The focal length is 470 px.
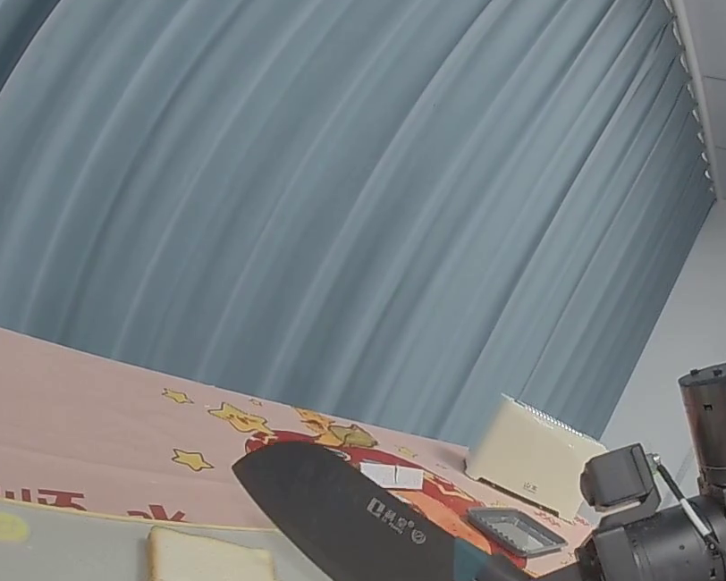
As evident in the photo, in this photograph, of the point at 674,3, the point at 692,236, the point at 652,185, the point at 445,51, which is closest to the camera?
the point at 445,51

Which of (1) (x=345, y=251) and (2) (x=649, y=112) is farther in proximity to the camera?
(2) (x=649, y=112)

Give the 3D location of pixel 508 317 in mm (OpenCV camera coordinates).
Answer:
(561, 97, 1796)

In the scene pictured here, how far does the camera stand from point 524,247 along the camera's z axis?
173.8cm

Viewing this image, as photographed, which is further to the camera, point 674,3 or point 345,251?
point 674,3

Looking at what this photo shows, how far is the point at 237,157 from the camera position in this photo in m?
1.11

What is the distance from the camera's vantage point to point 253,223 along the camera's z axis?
116.7cm

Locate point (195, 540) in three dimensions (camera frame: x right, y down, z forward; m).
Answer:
(-0.112, 0.142, 0.268)

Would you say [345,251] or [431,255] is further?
[431,255]

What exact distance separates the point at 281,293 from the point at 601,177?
4.830 ft

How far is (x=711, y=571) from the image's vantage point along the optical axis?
0.15m

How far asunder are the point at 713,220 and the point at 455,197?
241.9 centimetres

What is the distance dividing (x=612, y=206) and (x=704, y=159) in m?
1.18

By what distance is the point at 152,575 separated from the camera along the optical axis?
0.729 ft

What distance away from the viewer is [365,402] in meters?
1.50

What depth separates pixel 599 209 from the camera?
6.423 feet

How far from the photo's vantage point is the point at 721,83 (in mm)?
1941

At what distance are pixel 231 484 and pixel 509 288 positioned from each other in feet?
4.99

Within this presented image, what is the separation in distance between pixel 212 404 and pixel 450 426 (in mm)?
1348

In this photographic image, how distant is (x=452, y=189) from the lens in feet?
4.85

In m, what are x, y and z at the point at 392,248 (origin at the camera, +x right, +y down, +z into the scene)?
(0.084, -0.124, 1.413)

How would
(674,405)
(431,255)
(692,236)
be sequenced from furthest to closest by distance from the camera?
1. (692,236)
2. (674,405)
3. (431,255)

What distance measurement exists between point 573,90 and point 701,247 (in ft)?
6.14
